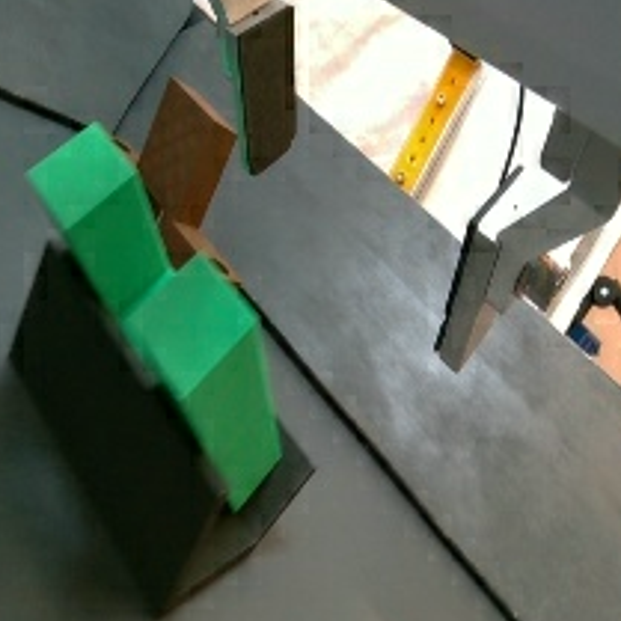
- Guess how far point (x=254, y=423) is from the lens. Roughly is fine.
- 19 cm
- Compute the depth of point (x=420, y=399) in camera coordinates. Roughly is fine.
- 40 cm
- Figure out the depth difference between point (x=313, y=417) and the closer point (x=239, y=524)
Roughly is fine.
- 15 cm
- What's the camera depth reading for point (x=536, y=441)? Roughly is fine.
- 38 cm
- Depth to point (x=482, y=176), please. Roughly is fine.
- 55 cm
